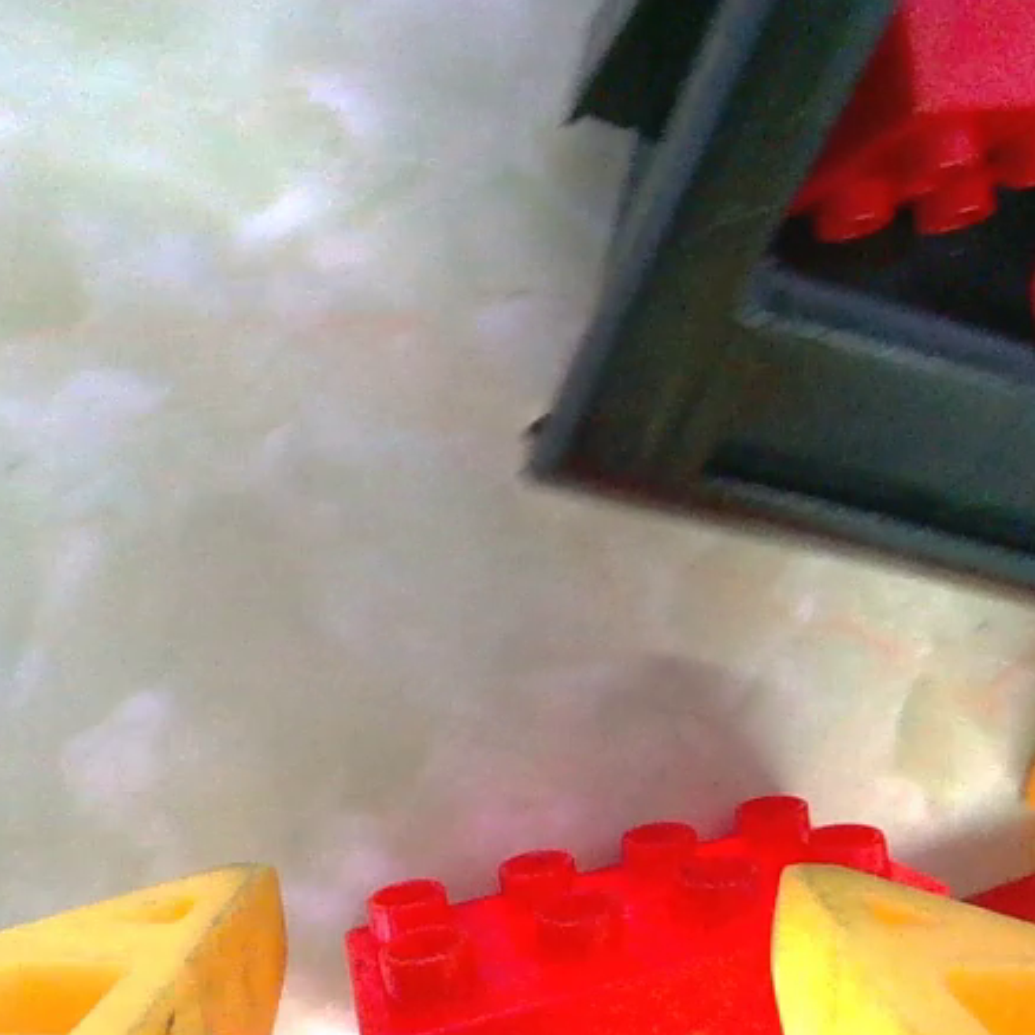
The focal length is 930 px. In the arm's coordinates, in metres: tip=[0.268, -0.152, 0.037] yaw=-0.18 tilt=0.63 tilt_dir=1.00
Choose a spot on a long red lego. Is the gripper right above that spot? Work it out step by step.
Long red lego: pixel (570, 1000)
Spot straight below the gripper: (475, 808)
Offset right in the picture: about 0.003 m
Offset up in the picture: about -0.014 m
Picture right, in the arm's axes = (cos(yaw), sin(yaw)) = (cos(-0.18), sin(-0.18)) = (0.984, -0.179)
Picture up, in the arm's axes = (-sin(yaw), cos(yaw)) = (0.179, 0.984)
Move = offset right * picture right + offset up * picture up = 0.003 * (0.984, -0.179) + (-0.014) * (0.179, 0.984) = (0.000, -0.014) m
Goal = tip + move = (0.268, -0.152) + (0.000, -0.014) = (0.268, -0.166) m
Length of the move = sqrt(0.000^2 + (-0.014)^2) = 0.014 m
Lined up (within 0.02 m)? 0.014 < 0.02, so yes
